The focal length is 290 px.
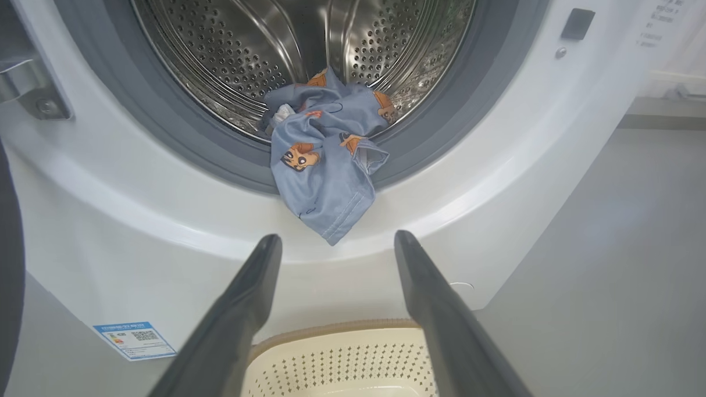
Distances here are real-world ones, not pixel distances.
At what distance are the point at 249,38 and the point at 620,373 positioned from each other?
2.823 feet

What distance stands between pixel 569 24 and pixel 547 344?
0.509m

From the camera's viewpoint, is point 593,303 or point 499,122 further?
point 593,303

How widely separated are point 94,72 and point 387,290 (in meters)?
0.383

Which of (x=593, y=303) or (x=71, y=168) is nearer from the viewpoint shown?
(x=71, y=168)

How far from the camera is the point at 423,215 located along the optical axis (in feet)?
1.100

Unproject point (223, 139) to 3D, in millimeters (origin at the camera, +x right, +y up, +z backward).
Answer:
(-119, 54, -258)

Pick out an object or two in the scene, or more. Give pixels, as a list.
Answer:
- metal door hinge (15, 85)

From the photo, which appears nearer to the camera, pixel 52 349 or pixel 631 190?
pixel 52 349

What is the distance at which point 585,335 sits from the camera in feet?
1.708

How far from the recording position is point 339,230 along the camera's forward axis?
252mm

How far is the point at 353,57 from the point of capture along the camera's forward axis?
565 millimetres

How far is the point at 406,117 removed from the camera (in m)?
0.331

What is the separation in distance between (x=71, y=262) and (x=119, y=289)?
5.5 centimetres

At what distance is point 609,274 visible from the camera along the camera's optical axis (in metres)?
0.627

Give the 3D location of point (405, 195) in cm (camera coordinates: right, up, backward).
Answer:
(5.7, 0.4, -31.6)

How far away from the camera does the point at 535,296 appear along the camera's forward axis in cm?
57.4

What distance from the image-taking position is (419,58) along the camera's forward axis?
1.854 ft
